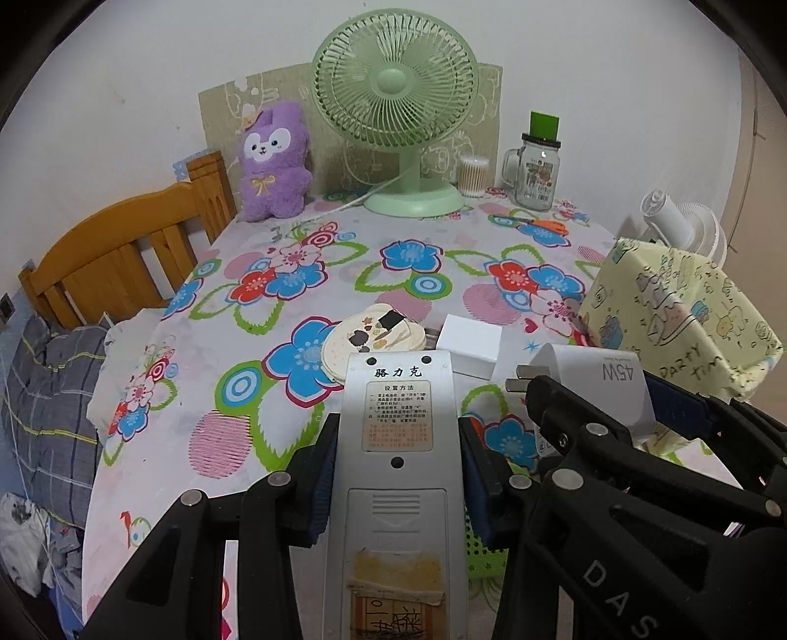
Prompt: If they were exactly equal in size, which would fill less of the frame: the long white remote control or the white charger cube located at (x=471, y=343)?
Response: the white charger cube

Prompt: Would the long white remote control need a longer hook than the white charger cube located at (x=471, y=343) to pull it in to the camera?
Response: no

